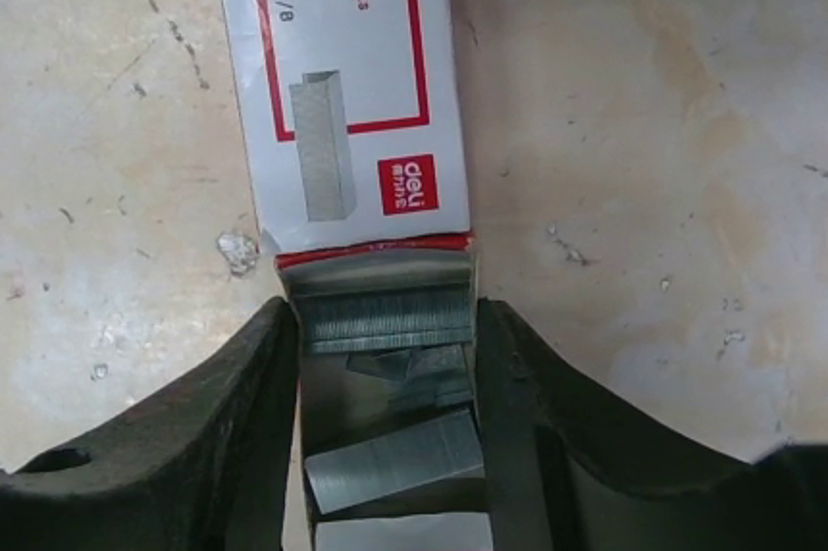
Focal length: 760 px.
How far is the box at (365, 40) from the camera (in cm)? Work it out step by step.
True size ≈ 3.7 cm
Opposite edges: (232, 57), (449, 30)
Size in the image = sqrt((449 - 232)^2 + (57 - 30)^2) = 219 px
Depth = focal length * true size / size in the image = 760 * 3.7 / 219 = 12.8 cm
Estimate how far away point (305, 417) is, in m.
0.147
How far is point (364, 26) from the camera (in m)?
0.128
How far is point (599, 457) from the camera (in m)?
0.073
